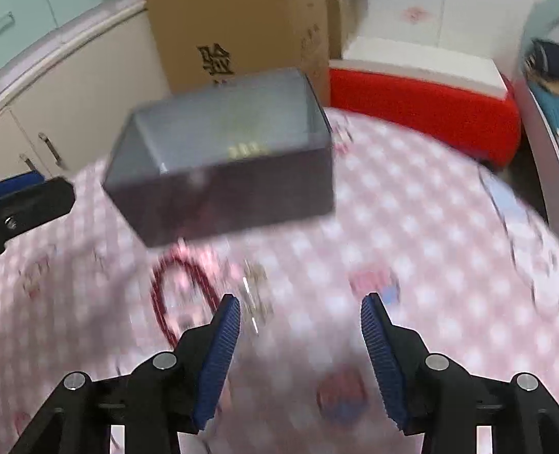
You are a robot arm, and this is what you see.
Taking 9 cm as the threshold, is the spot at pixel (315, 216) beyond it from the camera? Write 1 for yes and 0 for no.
1
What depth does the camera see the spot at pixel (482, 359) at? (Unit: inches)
about 5.6 in
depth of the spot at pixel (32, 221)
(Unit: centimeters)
about 11.0 cm
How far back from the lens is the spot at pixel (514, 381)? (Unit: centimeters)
about 6.0 cm
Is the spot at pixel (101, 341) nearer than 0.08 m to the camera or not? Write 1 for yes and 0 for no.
0
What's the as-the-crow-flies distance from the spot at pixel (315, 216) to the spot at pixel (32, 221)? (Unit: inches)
about 6.8 in
